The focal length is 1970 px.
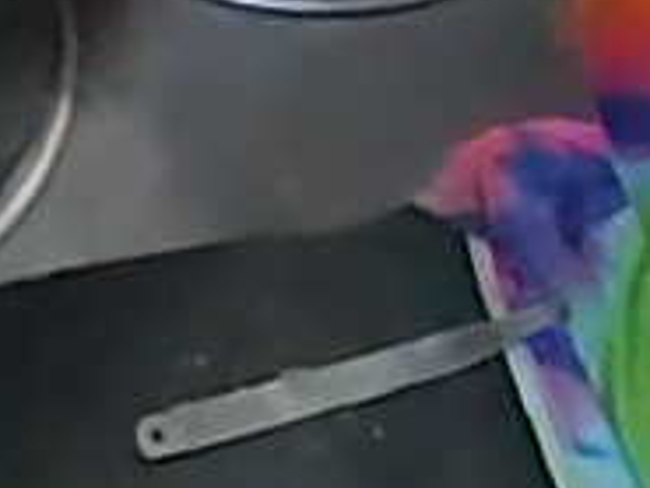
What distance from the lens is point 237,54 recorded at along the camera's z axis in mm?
1233

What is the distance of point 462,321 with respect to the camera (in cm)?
56.0

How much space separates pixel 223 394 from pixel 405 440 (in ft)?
0.165

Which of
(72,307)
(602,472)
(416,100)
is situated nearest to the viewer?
(602,472)

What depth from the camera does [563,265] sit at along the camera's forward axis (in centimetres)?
56.9

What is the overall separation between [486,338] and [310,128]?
2.280 feet

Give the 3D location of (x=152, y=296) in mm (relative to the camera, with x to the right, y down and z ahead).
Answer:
(-51, 16, 591)

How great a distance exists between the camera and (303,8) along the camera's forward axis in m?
1.248

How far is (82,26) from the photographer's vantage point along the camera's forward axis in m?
1.197

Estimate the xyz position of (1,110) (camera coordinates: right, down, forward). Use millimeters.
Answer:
(-191, -79, 1160)

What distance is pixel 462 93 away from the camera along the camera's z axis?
49.72 inches

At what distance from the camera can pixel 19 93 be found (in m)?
1.167

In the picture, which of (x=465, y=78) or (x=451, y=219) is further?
(x=465, y=78)

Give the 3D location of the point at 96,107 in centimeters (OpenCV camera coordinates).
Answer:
(-13.8, -8.3, 119.3)

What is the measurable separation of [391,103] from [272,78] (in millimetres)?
77

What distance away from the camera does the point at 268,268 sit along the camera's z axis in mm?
591

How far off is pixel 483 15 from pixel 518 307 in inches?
28.64

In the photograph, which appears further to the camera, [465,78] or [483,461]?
[465,78]

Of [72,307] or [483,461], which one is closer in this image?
[483,461]

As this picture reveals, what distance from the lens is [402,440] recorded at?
541 mm

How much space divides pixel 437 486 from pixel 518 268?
0.236 feet

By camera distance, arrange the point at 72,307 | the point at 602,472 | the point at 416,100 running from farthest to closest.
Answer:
the point at 416,100, the point at 72,307, the point at 602,472

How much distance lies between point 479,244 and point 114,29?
665mm
